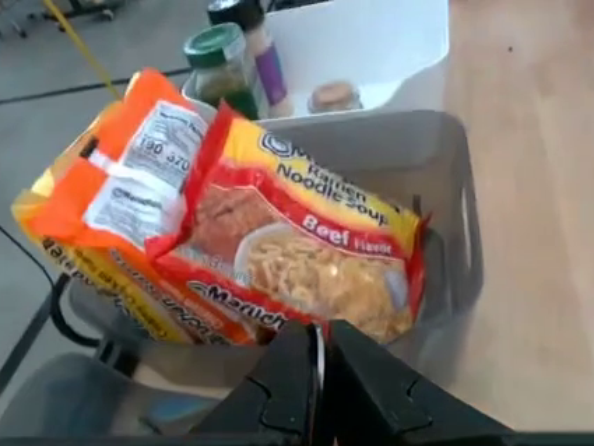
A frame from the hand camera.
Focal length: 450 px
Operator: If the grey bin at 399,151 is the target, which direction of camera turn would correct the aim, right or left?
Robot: right
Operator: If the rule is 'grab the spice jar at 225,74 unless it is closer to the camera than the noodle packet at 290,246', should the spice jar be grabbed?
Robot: yes
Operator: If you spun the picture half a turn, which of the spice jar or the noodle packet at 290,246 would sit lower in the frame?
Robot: the spice jar
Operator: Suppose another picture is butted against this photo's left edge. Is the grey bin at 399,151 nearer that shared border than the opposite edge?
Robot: no
